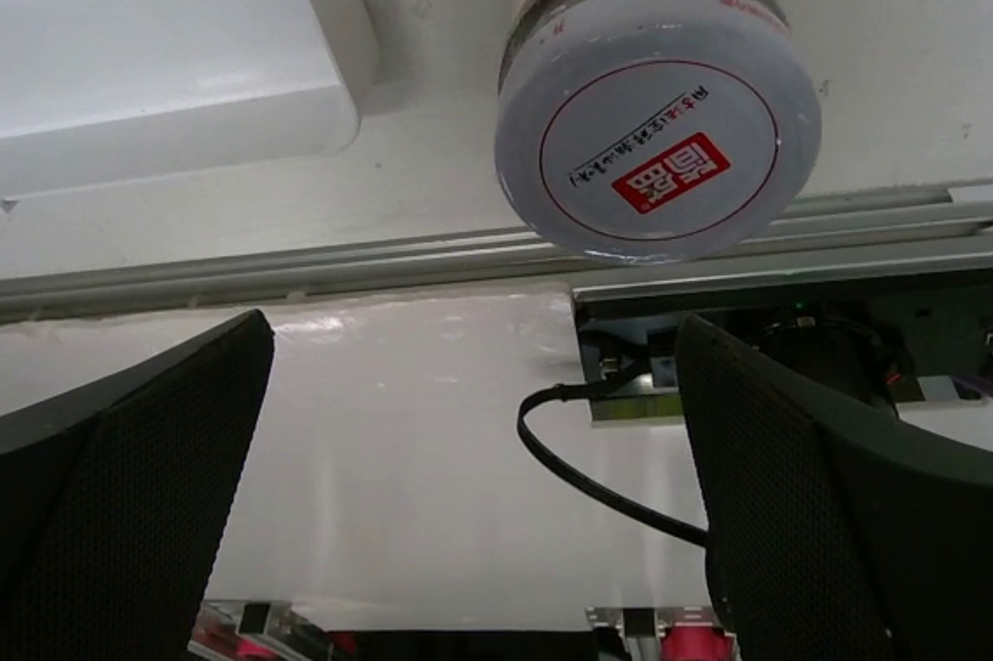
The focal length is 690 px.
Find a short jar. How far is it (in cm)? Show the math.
Pixel: (658, 156)
Edge pixels: (506, 47), (794, 47)
Size in pixels = 794 − 506 = 288 px
Real size ≈ 5.2 cm
Distance from the camera = focal length × real size ÷ size in pixels = 690 × 5.2 ÷ 288 = 12.5 cm
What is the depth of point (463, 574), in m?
0.615
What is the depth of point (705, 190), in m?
0.135
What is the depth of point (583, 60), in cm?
11.6
